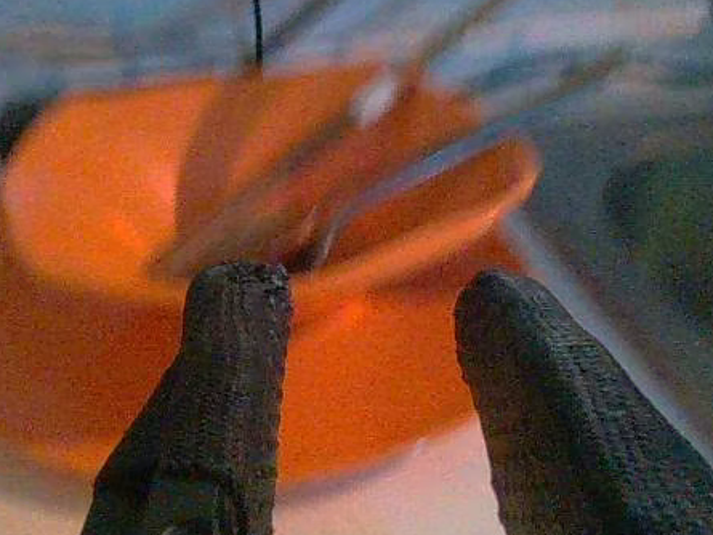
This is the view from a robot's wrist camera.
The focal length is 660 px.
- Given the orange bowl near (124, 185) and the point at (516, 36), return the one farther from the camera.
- The point at (516, 36) is the farther one.
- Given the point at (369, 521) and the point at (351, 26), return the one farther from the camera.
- The point at (351, 26) is the farther one.
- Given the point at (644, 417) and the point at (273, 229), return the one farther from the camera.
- The point at (273, 229) is the farther one.
